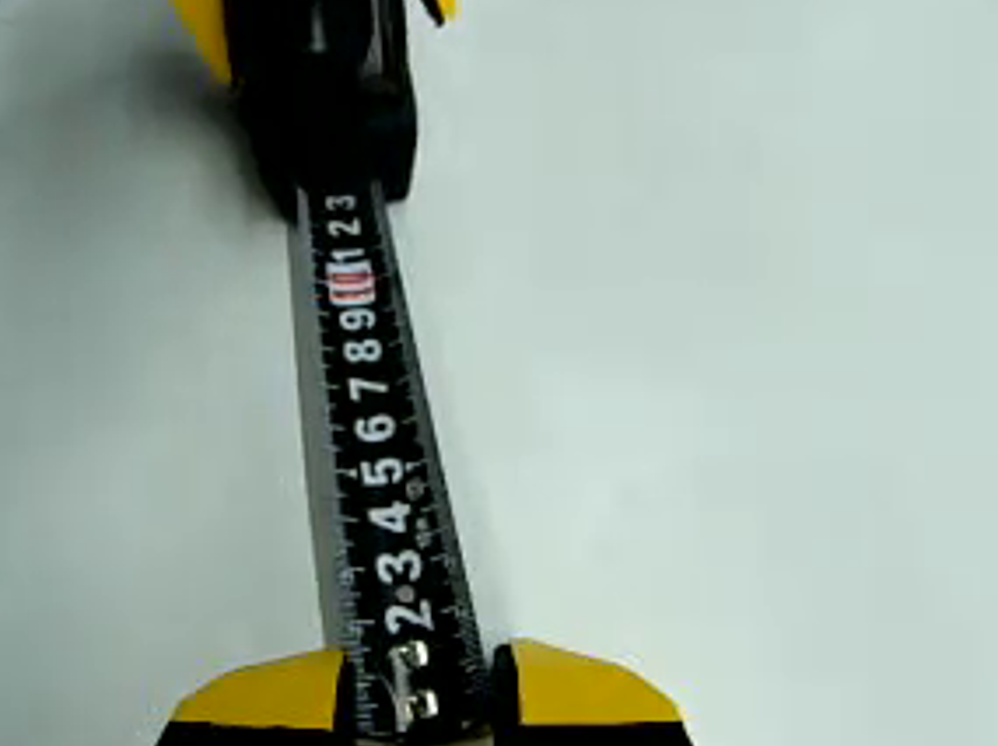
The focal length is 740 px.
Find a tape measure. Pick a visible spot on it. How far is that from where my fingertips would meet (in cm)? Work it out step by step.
Where the fingertips would meet: pixel (453, 624), depth ~ 12.5 cm
Tape measure: pixel (400, 607), depth ~ 12.3 cm
Forward = object depth - fingertip depth = 12.3 - 12.5 = -0.2 cm
Right of the fingertips ~ -0.9 cm
Down from the fingertips ~ -0.5 cm
Total distance = sqrt(forward**2 + right**2 + down**2) = sqrt((-0.2)**2 + (-0.9)**2 + (-0.5)**2) = 1.0 cm
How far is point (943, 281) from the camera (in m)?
0.18
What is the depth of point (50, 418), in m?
0.16
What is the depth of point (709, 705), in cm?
11.8
